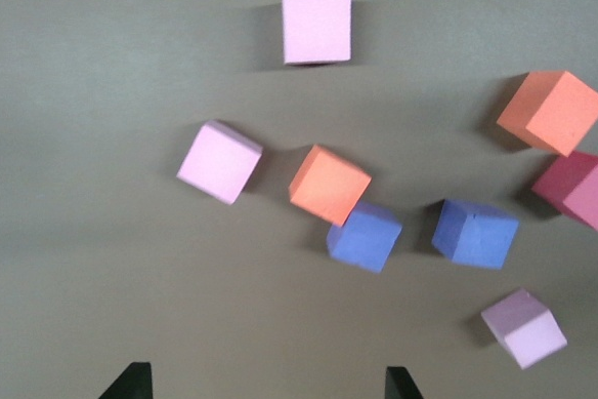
1. In the approach direction, what's the distance between the fingertips and the orange block located at (553, 109)? (Unit: cm)
about 24.4 cm
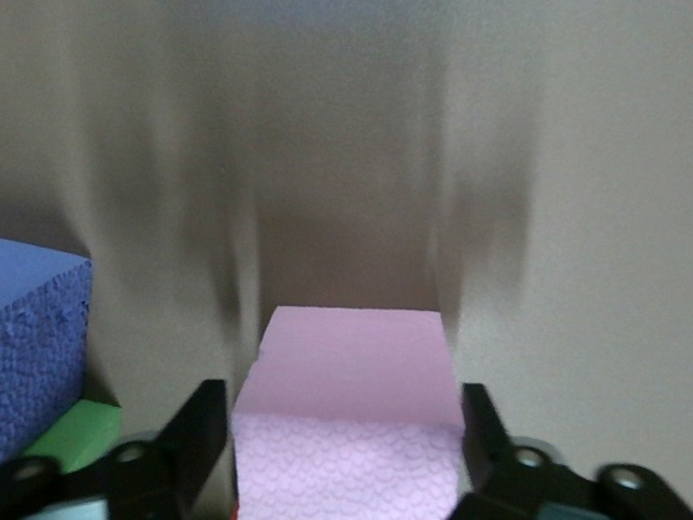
2. In the approach direction, what's the distance between the fingertips and the green block located at (85, 433)? (Unit: cm)
about 0.8 cm
